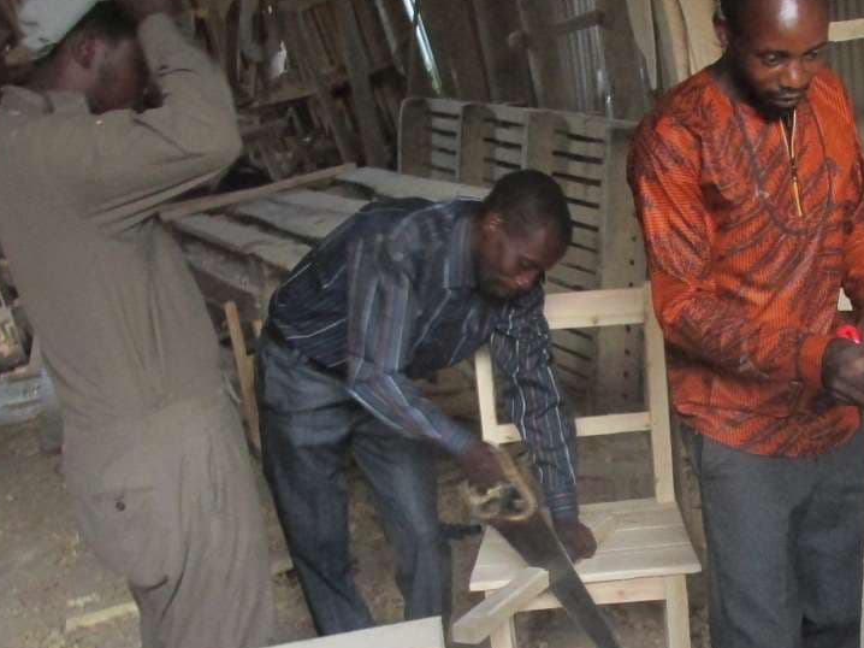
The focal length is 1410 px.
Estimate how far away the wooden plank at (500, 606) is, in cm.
325.4
